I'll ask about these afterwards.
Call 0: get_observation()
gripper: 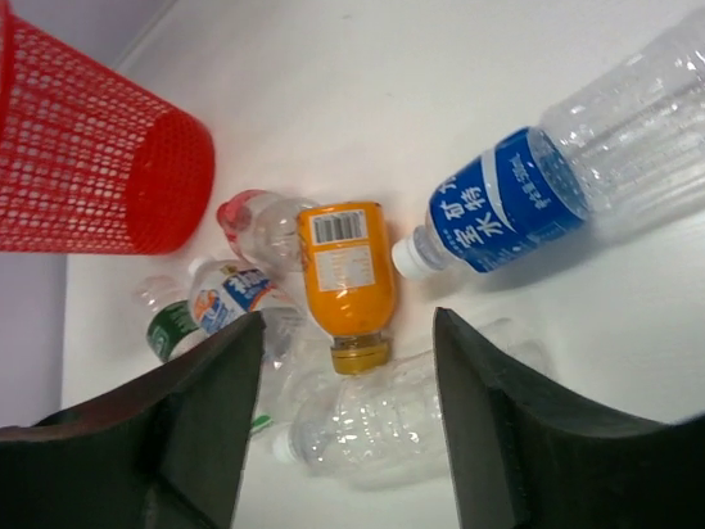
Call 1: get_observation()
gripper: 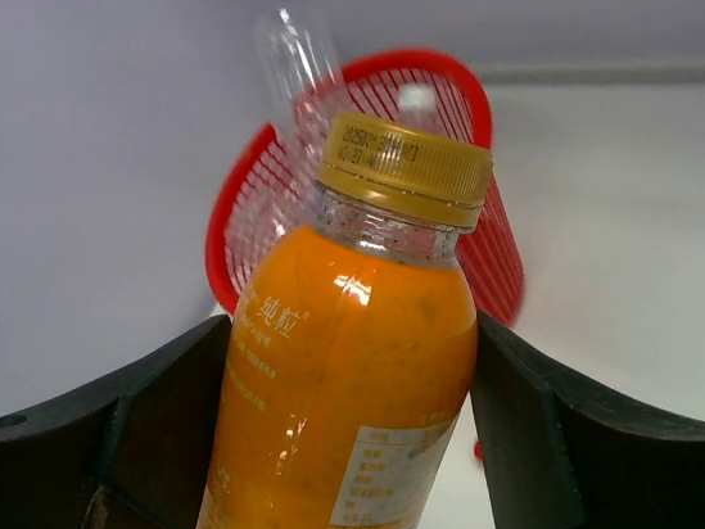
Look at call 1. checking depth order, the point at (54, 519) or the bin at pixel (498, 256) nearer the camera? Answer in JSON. {"result": "point at (54, 519)"}
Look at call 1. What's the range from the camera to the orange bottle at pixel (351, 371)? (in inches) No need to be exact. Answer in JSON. {"result_in": 4}
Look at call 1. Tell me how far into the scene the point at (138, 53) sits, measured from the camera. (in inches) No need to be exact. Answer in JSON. {"result_in": 24}
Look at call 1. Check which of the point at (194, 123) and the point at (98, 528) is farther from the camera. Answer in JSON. {"result": "point at (194, 123)"}
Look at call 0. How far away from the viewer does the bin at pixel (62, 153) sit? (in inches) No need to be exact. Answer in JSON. {"result_in": 17}
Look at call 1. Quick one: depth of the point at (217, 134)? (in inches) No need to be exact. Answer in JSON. {"result_in": 28}
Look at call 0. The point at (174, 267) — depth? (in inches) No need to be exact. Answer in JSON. {"result_in": 23}
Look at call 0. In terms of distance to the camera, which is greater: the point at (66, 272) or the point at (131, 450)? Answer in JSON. {"result": "point at (66, 272)"}
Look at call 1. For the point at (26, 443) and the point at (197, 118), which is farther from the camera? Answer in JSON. {"result": "point at (197, 118)"}
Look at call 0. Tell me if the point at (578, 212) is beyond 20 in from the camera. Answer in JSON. {"result": false}
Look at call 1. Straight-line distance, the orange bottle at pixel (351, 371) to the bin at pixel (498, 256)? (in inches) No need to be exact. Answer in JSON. {"result_in": 13}
